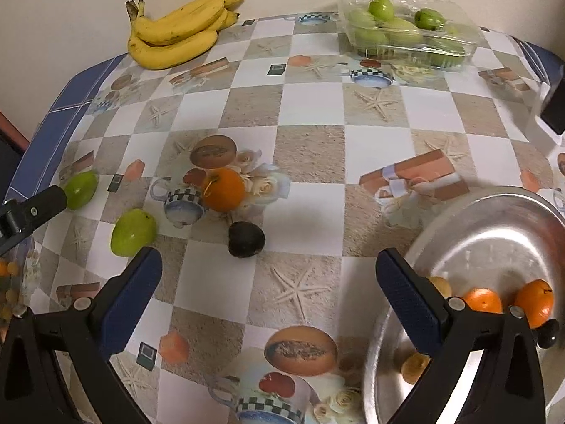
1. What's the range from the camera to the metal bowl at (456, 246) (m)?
about 0.153 metres
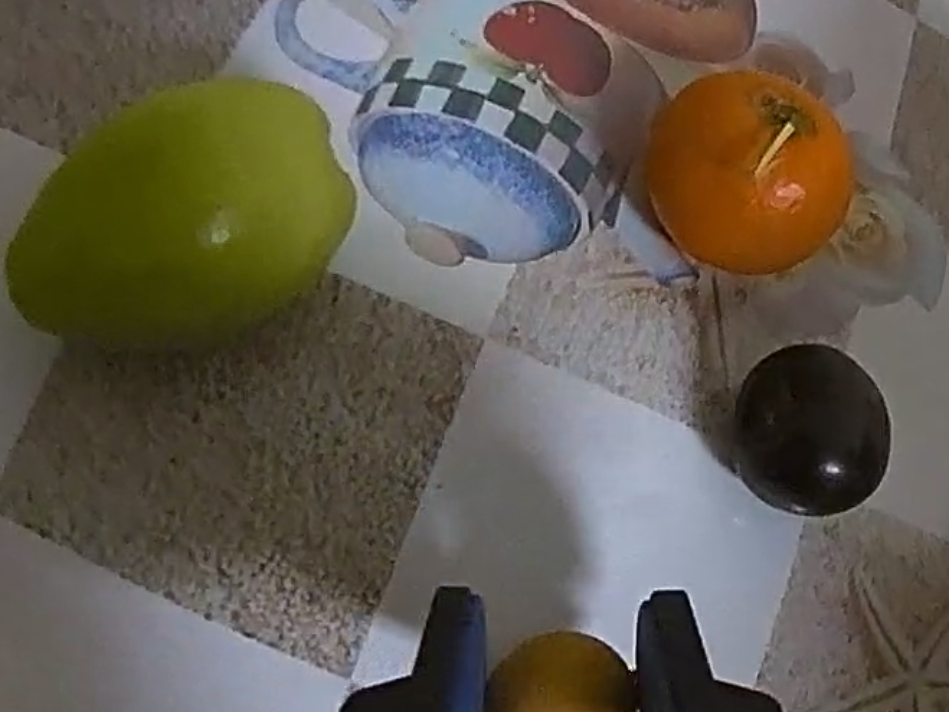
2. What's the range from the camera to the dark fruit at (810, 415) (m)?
about 0.140 metres
